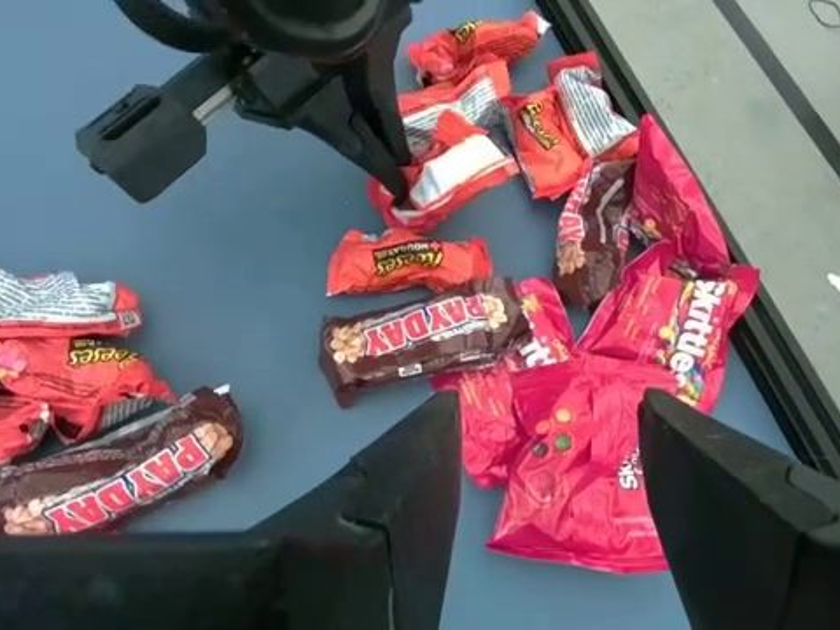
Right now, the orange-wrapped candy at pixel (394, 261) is 0.17 m from the gripper tips.
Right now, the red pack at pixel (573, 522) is 0.13 m from the gripper tips.
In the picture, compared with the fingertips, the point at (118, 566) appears lower.
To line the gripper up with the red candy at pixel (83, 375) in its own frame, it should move 0.18 m left and 0.04 m down.
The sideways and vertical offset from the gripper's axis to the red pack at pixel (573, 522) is 0.02 m right and 0.10 m down.
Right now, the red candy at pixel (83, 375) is 0.21 m from the gripper tips.
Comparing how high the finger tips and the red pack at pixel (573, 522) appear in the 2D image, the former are higher.
